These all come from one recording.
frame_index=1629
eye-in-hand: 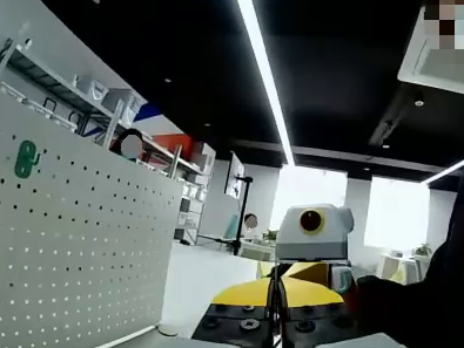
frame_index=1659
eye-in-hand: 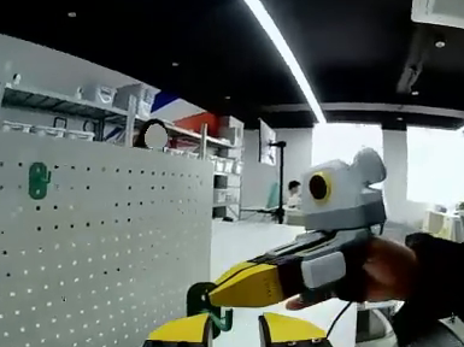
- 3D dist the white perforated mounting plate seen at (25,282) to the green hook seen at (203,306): 0.24 m
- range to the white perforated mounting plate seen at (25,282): 0.21 m
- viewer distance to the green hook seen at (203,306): 0.15 m
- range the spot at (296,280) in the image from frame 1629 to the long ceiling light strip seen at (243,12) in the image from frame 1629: 2.03 m
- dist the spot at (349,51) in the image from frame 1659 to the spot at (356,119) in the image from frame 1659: 2.96 m
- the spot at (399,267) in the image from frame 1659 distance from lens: 0.19 m
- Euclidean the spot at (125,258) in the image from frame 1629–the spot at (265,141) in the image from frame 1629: 4.70 m
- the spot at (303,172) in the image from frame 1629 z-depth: 6.09 m
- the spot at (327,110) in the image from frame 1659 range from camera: 5.34 m
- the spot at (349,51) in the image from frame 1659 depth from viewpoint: 2.86 m
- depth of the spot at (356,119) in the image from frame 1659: 5.46 m
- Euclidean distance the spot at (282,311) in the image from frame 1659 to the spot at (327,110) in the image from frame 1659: 5.47 m
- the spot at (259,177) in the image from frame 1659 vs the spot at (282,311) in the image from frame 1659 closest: the spot at (282,311) in the image from frame 1659
